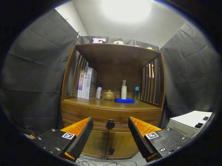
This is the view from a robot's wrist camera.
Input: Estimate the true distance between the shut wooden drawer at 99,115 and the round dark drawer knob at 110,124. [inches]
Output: approximately 2.9in
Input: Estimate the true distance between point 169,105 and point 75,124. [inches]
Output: approximately 51.3in
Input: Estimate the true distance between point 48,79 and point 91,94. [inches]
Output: approximately 26.0in
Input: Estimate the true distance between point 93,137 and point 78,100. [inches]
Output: approximately 10.7in
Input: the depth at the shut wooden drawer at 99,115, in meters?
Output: approximately 0.318m
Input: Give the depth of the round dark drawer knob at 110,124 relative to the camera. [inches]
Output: approximately 10.8in
